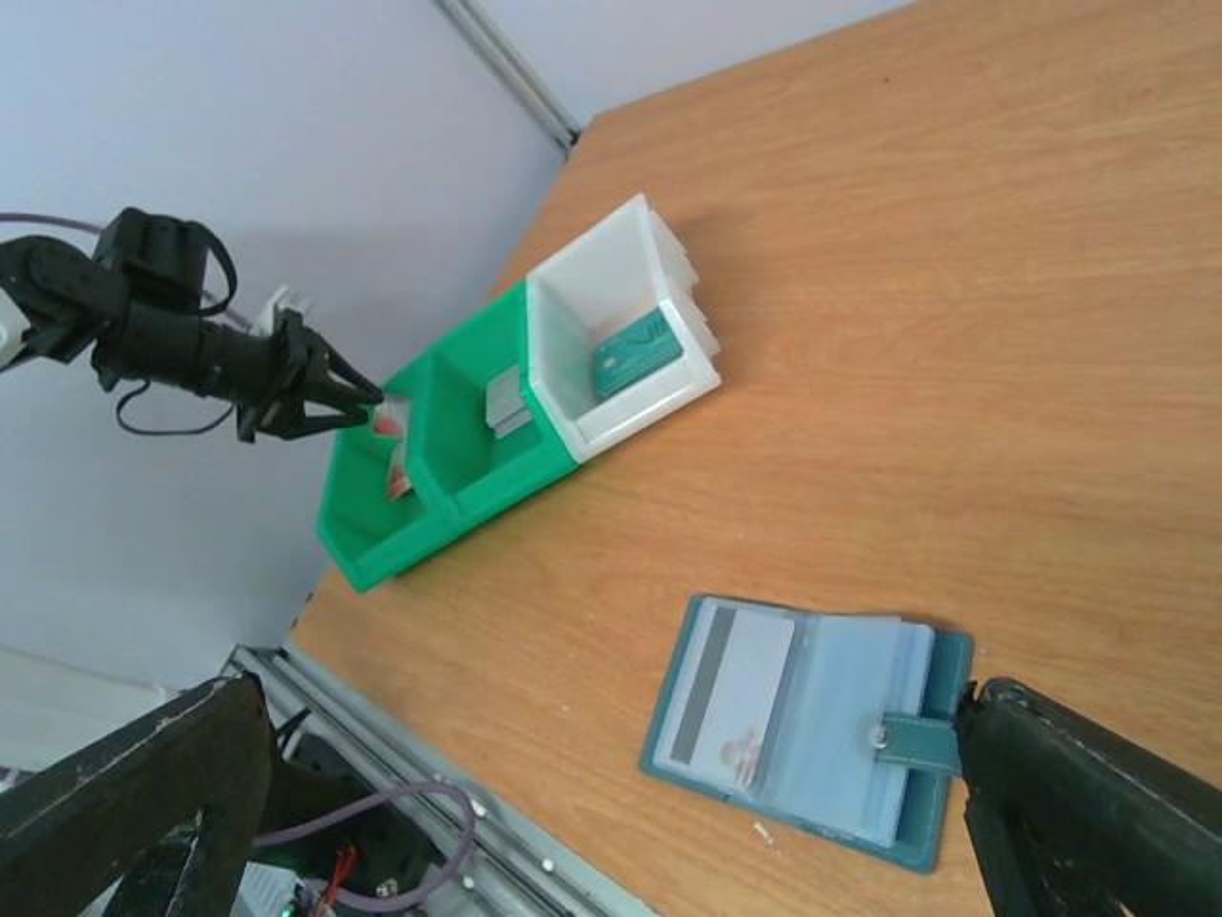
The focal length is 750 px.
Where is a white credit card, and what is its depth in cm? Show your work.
Pixel: (718, 715)
Edges: (700, 780), (748, 610)
Apparent span = √((748 − 700)² + (780 − 610)²) = 177 px
Physical span ≈ 8.9 cm
Depth = focal length × physical span ÷ apparent span = 750 × 8.9 ÷ 177 = 37.7 cm
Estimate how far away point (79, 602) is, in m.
0.676
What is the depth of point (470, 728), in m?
0.508
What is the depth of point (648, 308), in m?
0.620
